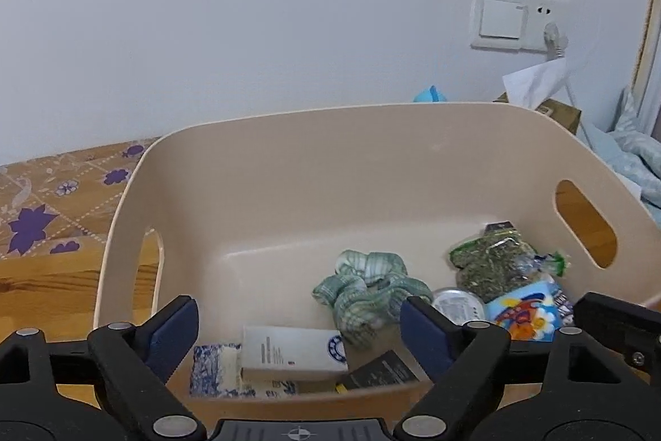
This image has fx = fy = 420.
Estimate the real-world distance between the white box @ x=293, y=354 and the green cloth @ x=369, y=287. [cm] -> 7.7 cm.
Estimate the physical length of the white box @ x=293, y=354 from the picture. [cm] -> 6.0 cm.
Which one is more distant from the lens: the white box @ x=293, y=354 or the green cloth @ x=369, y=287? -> The green cloth.
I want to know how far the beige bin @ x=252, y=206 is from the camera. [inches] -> 12.6 in.
